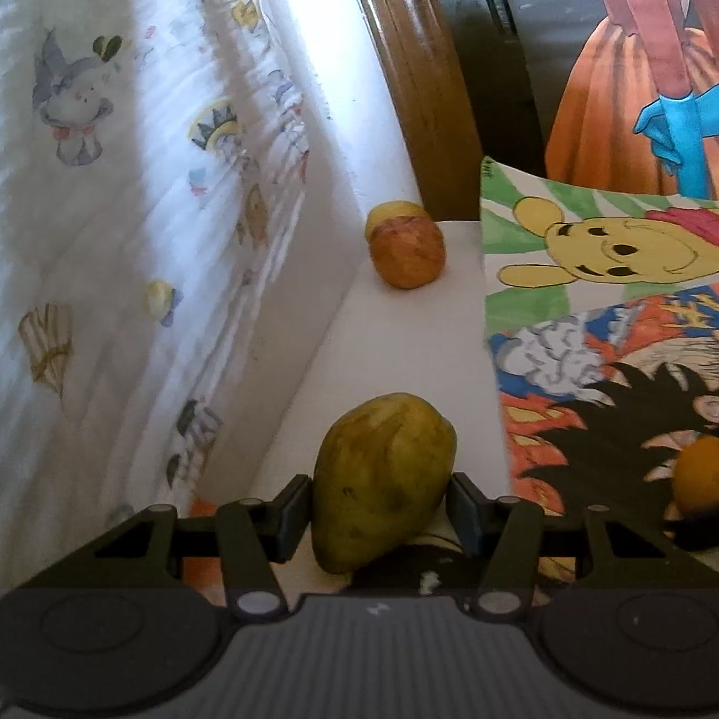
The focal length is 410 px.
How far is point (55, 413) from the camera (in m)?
0.085
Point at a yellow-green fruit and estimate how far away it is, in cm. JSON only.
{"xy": [383, 470], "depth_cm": 13.2}
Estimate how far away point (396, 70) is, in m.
0.314
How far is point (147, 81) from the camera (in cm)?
11.7
